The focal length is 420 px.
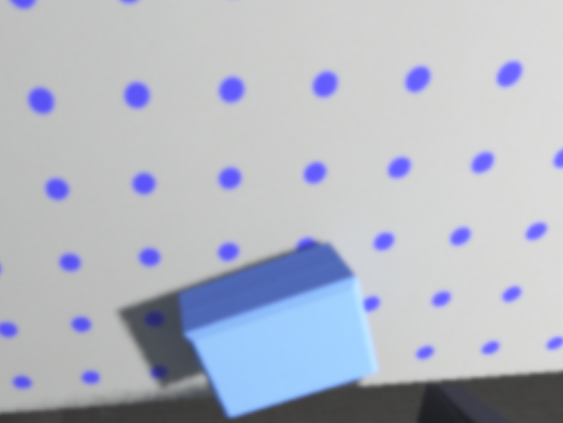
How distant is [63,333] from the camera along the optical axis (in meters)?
0.094

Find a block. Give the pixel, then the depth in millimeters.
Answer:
[278, 331], 90 millimeters

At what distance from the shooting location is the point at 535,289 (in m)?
0.129

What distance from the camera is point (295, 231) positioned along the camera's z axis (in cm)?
10.1

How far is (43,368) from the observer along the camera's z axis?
97 mm

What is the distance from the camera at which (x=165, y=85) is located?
0.254 ft

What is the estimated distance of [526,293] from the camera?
0.129m

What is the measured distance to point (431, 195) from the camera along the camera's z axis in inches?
4.21

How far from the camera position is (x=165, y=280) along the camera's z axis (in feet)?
0.315
